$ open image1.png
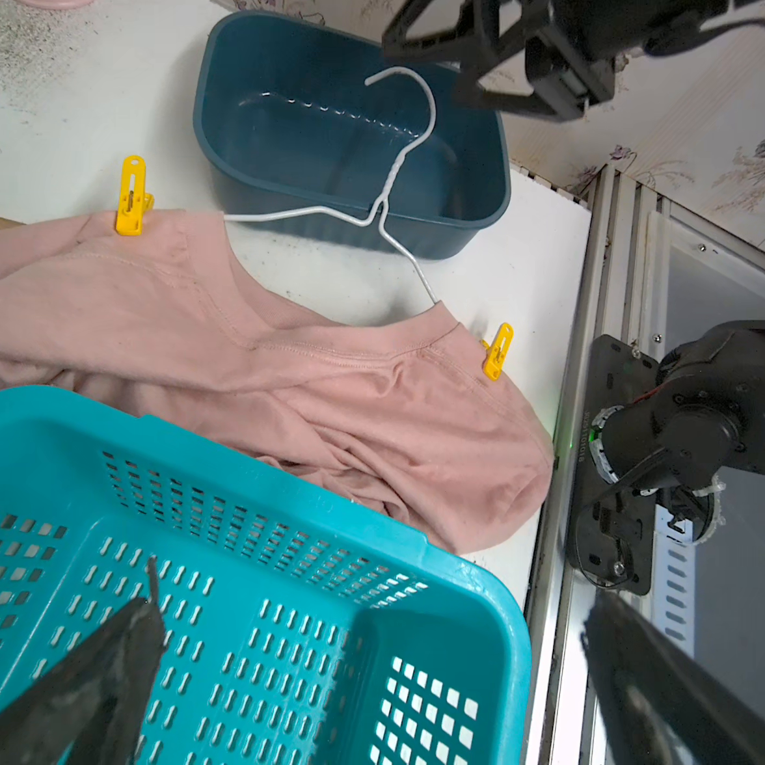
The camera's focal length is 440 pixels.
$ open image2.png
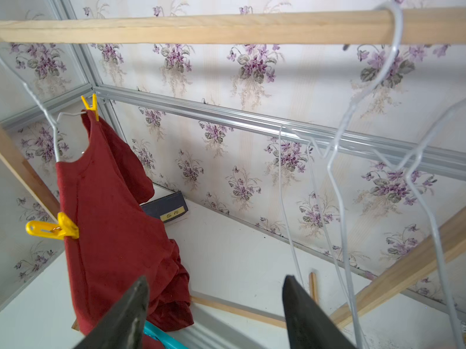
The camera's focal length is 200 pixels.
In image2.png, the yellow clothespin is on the left.
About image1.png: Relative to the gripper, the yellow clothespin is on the right.
